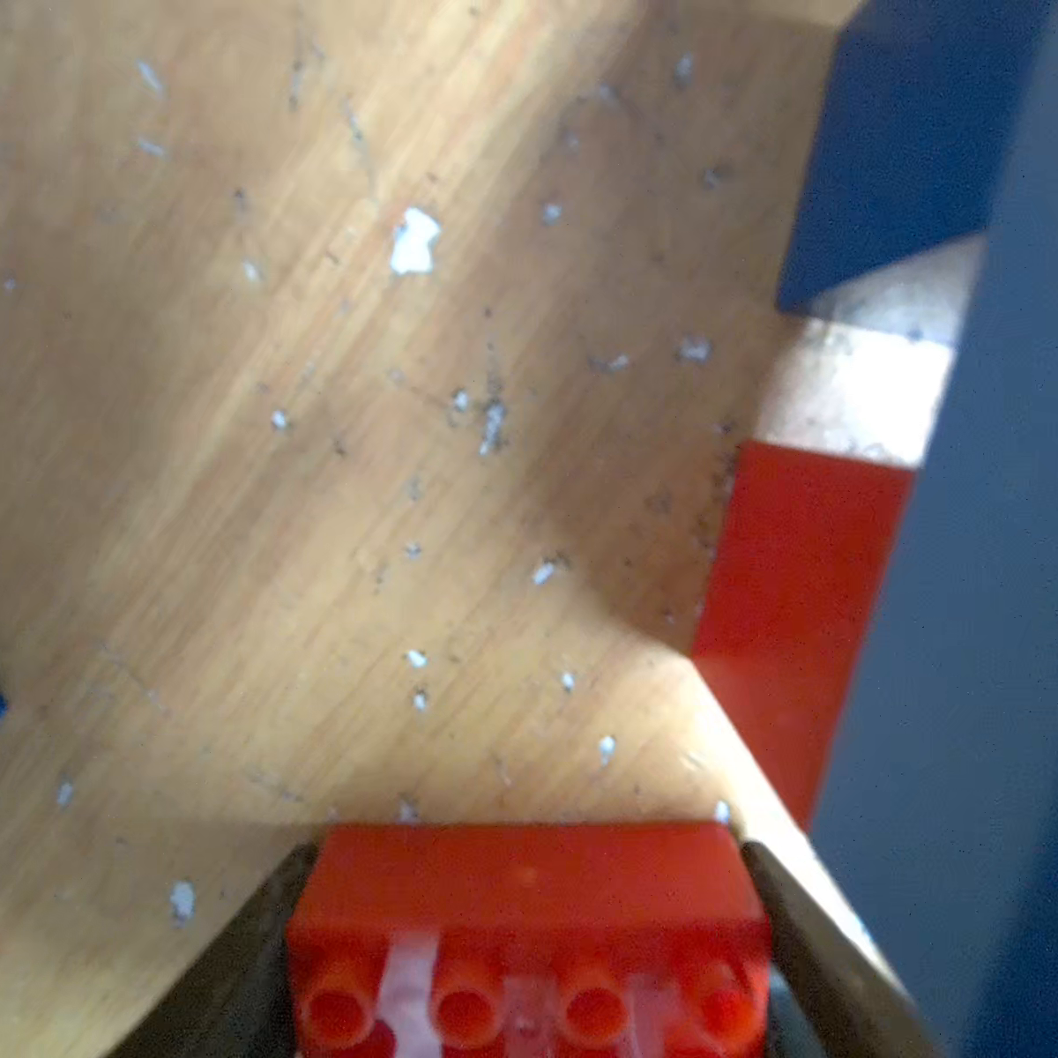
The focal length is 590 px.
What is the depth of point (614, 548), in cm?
8.5
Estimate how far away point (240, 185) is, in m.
0.075
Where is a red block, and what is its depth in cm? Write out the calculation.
Position in the image: (492, 942)
Endpoints: (287, 940), (770, 940)
Size in the image = 770 - 287 = 483 px
Real size ≈ 6.2 cm
Distance from the camera = focal length · real size / size in the image = 590 · 6.2 / 483 = 7.6 cm
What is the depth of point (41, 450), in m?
0.082
